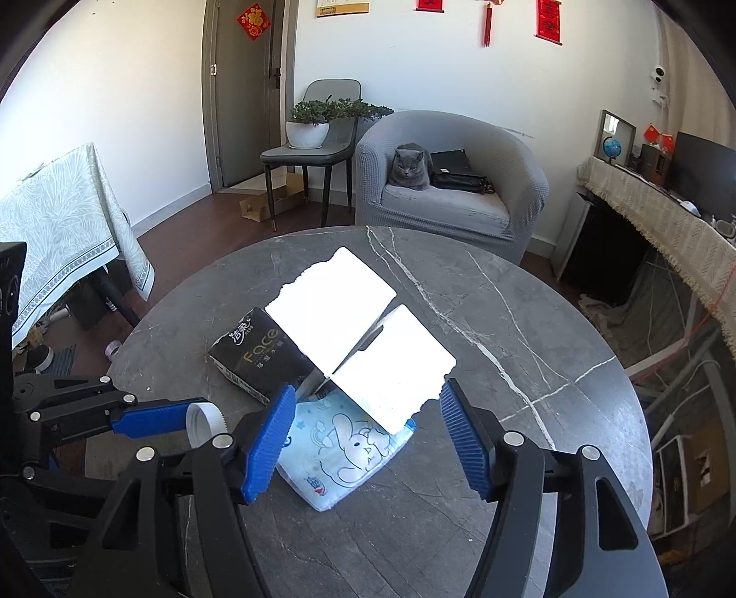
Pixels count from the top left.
Find the depth of the torn white folded card.
Around 6.5 in.

Give a pixel on the potted plant, and its distance along the optical axis in inches.
column 308, row 124, 44.0 in

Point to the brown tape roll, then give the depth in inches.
No brown tape roll in view, so I can't say.

Locate the grey armchair and estimate the distance from the camera (inches).
column 451, row 207, 36.6 in

The blue-and-white tissue pack — depth?
Around 5.6 in.

